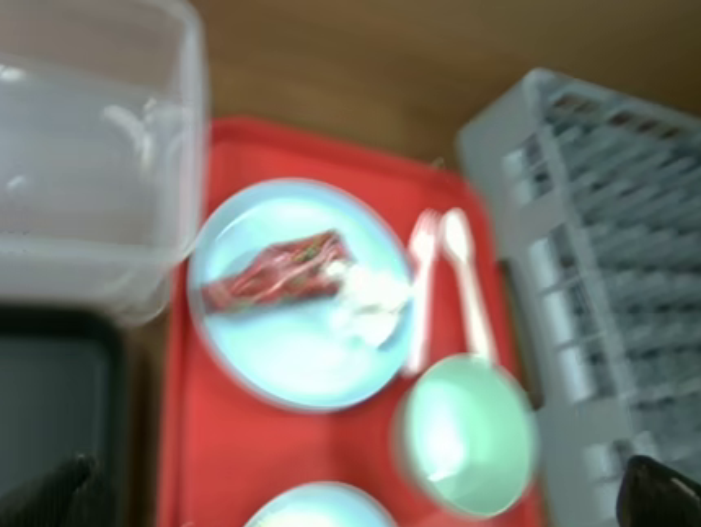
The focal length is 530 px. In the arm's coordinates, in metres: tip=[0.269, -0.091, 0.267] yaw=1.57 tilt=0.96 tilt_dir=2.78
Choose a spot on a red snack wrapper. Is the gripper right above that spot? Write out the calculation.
Red snack wrapper: pixel (284, 276)
Where the gripper would land: (157, 510)
Offset right in the image ≈ 0.062 m
Offset up in the image ≈ 0.163 m
Image right, in the arm's axes = (cos(yaw), sin(yaw)) = (cos(1.57), sin(1.57)) = (0.001, 1.000)
Image up, in the arm's axes = (-sin(yaw), cos(yaw)) = (-1.000, 0.001)
Move = offset right × image right + offset up × image up = 0.062 × (0.001, 1.000) + 0.163 × (-1.000, 0.001) = (-0.163, 0.062) m
Goal = tip + move = (0.269, -0.091) + (-0.163, 0.062) = (0.106, -0.029) m
Distance to move = √((-0.163)² + 0.062²) = 0.174 m
Lined up (within 0.02 m)? 0.174 ≥ 0.02, so no
